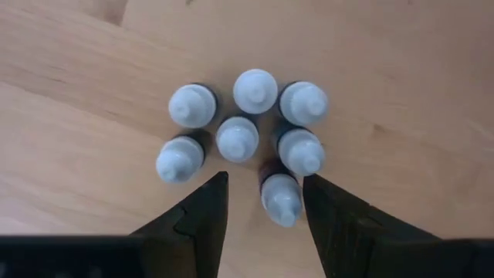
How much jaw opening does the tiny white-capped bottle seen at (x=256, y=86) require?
17 mm.

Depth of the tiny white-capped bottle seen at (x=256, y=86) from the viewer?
90 mm.

